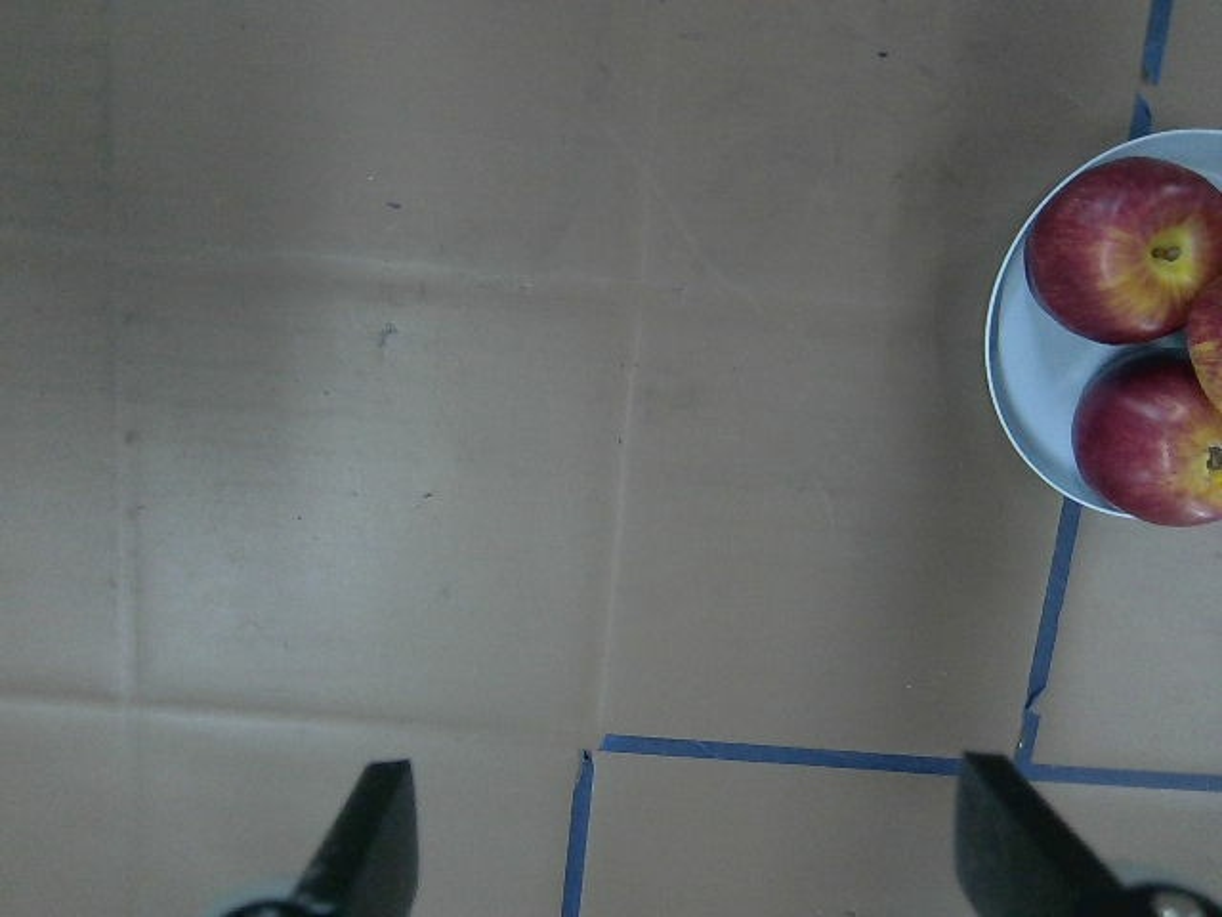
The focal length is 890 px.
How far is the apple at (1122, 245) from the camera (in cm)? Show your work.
Real size ≈ 7.6 cm
Endpoints: (1122, 159), (1122, 342)
Apparent size = 342 - 159 = 183 px
Distance = focal length × real size / apparent size = 890 × 7.6 / 183 = 37.0 cm
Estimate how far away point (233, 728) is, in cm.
46.9
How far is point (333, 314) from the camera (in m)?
0.429
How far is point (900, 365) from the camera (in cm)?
44.0
